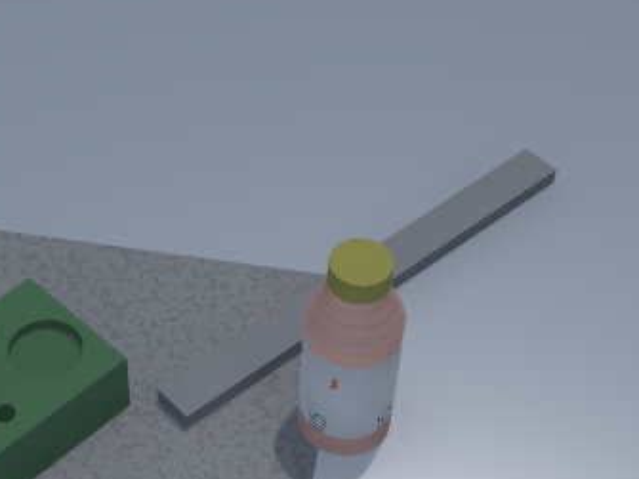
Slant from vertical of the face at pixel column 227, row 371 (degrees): 90
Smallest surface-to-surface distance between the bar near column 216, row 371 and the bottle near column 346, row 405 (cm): 2
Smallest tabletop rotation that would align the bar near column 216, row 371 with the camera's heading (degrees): 44
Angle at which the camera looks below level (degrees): 46
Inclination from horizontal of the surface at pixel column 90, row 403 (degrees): 90
